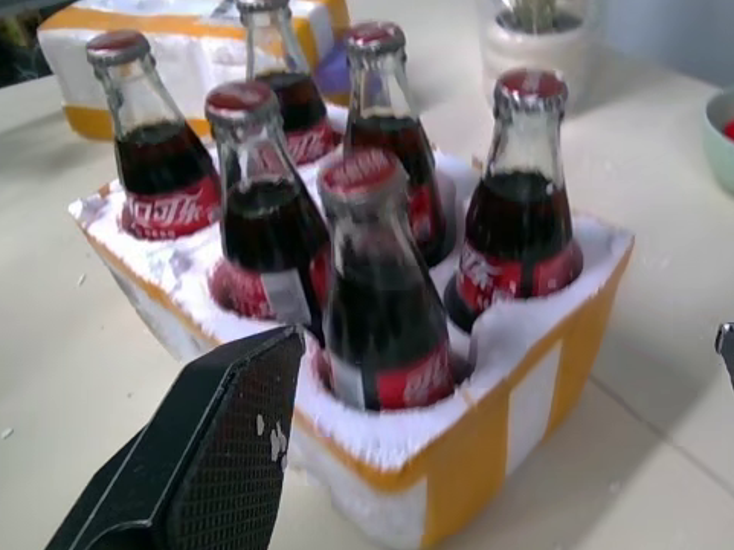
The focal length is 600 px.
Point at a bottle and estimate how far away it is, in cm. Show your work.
Position in the image: (170, 177)
Endpoints: (135, 31), (177, 236)
Apparent span = sqrt((177 - 135)^2 + (236 - 31)^2) = 209 px
Real span ≈ 9.6 cm
Depth = focal length * real span / apparent span = 600 * 9.6 / 209 = 27.6 cm
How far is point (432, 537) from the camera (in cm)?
26.3
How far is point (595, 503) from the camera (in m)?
0.31
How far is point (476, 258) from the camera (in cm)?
26.0
